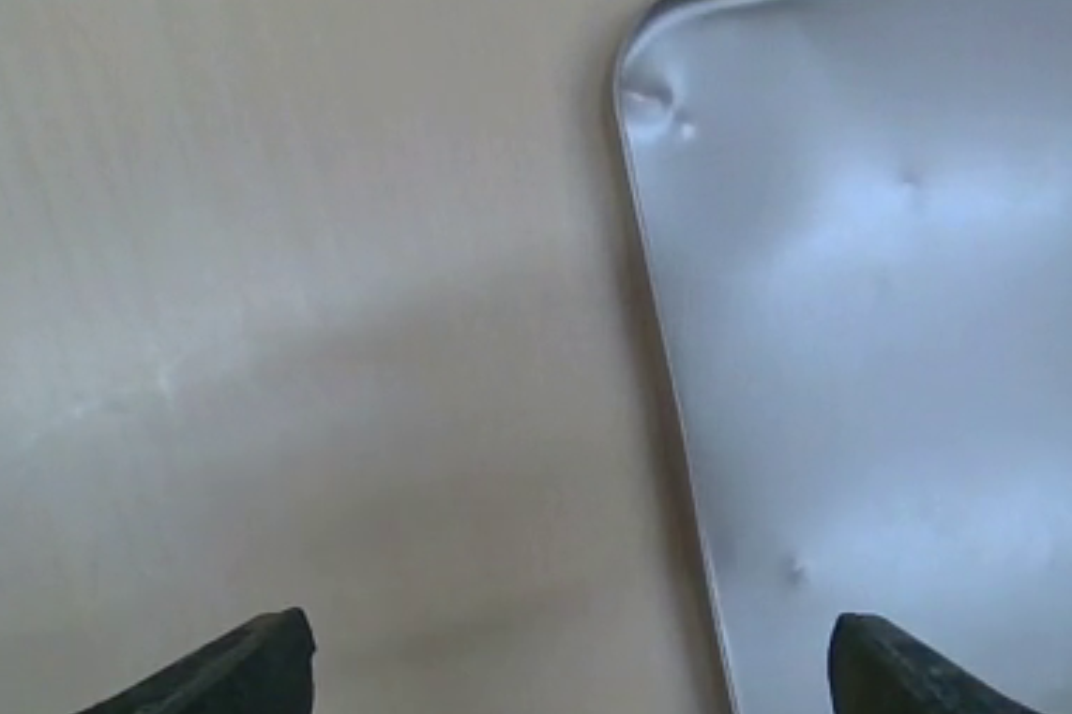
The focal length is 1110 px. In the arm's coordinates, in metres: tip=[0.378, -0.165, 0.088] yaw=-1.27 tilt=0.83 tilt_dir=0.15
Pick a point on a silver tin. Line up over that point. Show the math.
Silver tin: pixel (1064, 231)
Spot straight below the gripper: (527, 569)
Error right in the picture ≈ 0.112 m
Error up in the picture ≈ 0.068 m
Picture right, in the arm's axes = (cos(yaw), sin(yaw)) = (cos(-1.27), sin(-1.27)) = (0.296, -0.955)
Picture up, in the arm's axes = (-sin(yaw), cos(yaw)) = (0.955, 0.296)
Move = error right * picture right + error up * picture up = 0.112 * (0.296, -0.955) + 0.068 * (0.955, 0.296) = (0.098, -0.087) m
Goal = tip + move = (0.378, -0.165) + (0.098, -0.087) = (0.476, -0.252) m
Distance to move = sqrt(0.098^2 + (-0.087)^2) = 0.131 m
Lined up to begin with (within 0.02 m)? 0.131 >= 0.02, so no
